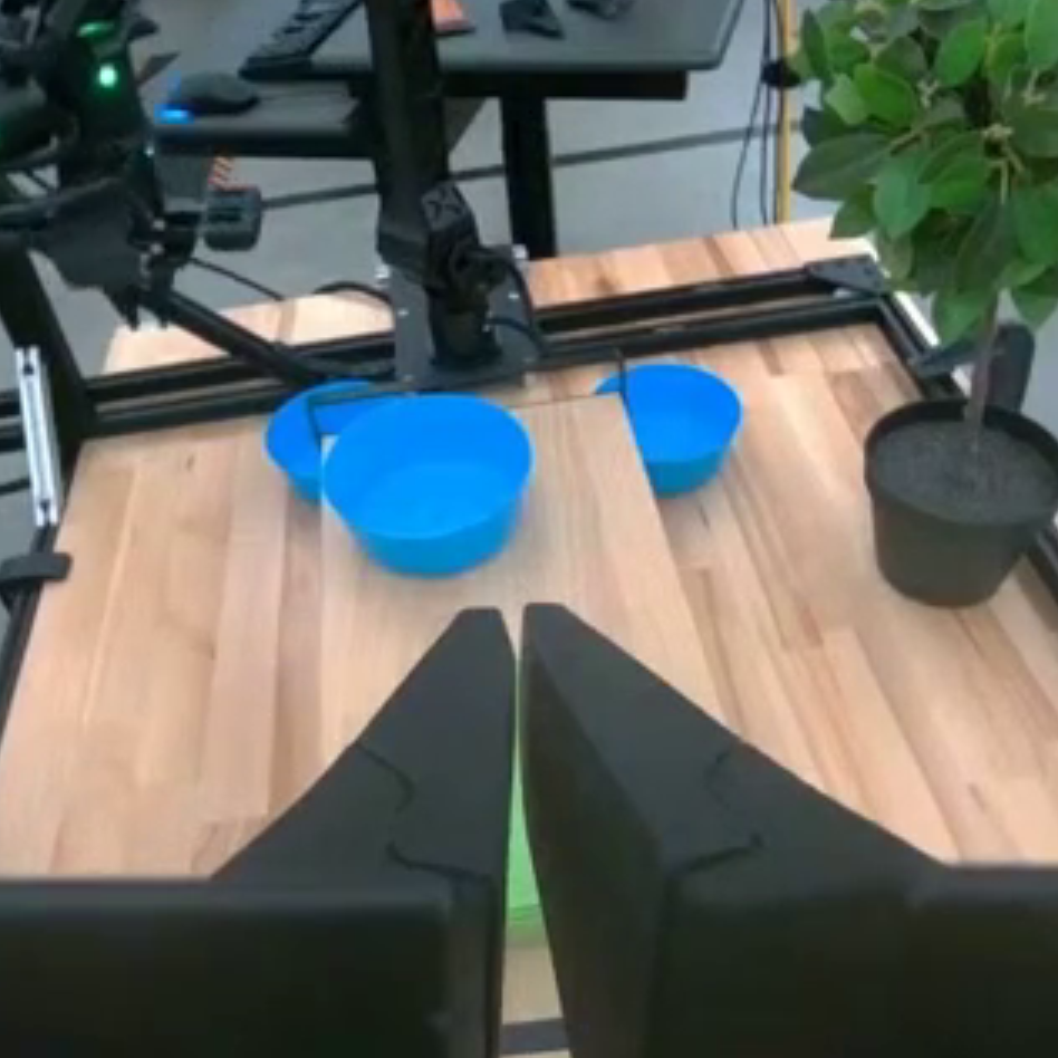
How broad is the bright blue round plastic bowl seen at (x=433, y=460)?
About 11.1 cm.
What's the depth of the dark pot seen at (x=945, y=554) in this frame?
About 67.6 cm.
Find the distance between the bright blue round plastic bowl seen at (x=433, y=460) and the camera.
About 64.4 cm.
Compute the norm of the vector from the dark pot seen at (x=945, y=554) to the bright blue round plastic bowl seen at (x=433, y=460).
About 32.7 cm.
